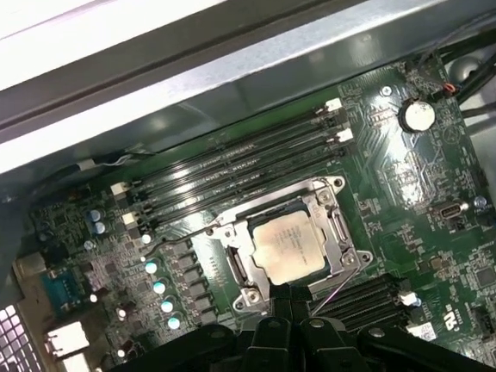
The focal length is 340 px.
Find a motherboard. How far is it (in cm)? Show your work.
Pixel: (352, 184)
Endpoints: (103, 323), (492, 207)
Apparent span = √((492 − 103)² + (323 − 207)²) = 406 px
True span ≈ 28.9 cm
Depth = focal length × true span / apparent span = 340 × 28.9 / 406 = 24.2 cm
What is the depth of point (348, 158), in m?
0.24
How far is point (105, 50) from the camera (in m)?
0.08
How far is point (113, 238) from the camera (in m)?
0.24
